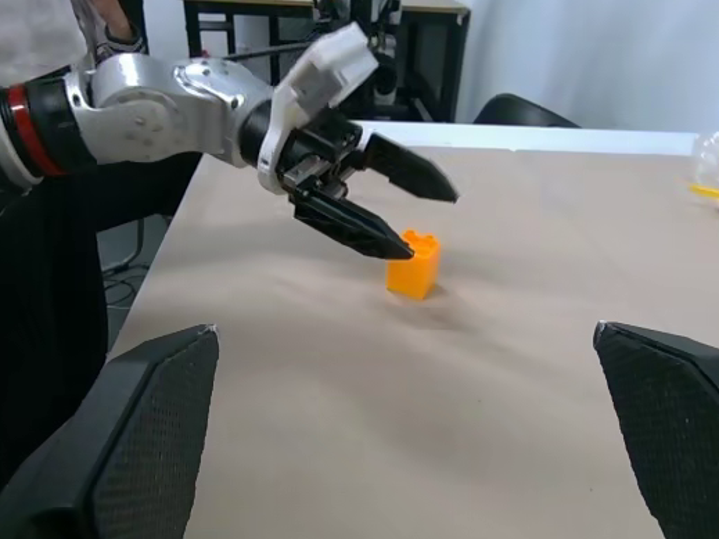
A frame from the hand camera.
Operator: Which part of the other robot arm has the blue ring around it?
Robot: The ring on that arm is red rather than blue, and it is on the black section at the left.
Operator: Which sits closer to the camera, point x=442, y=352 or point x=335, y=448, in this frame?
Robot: Point x=335, y=448
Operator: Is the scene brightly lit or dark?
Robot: Fairly brightly lit
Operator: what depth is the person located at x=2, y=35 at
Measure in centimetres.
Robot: 49.7 cm
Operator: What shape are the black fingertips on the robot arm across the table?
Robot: Long and tapered
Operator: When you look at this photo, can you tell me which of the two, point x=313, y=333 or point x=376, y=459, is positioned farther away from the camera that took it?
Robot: Point x=313, y=333
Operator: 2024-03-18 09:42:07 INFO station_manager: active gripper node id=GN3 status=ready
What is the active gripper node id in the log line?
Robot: The active gripper node id is GN3.
